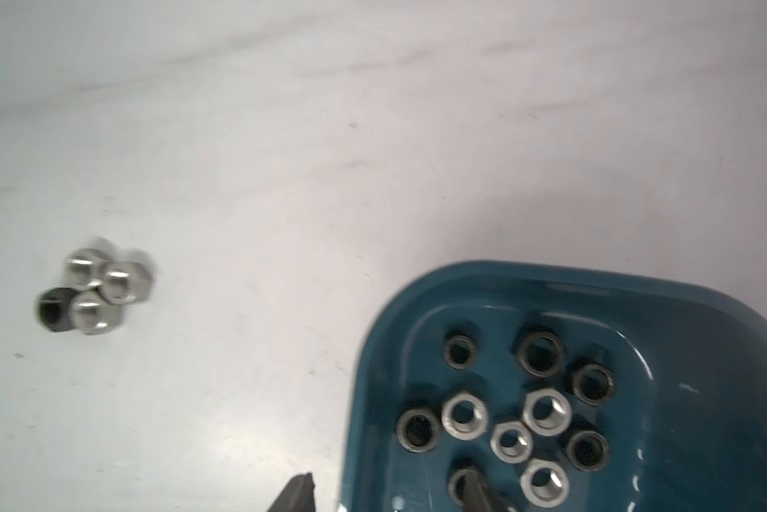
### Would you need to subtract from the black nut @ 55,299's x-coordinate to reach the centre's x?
No

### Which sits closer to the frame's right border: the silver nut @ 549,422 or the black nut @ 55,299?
The silver nut

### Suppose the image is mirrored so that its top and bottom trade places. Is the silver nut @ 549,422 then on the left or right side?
Right

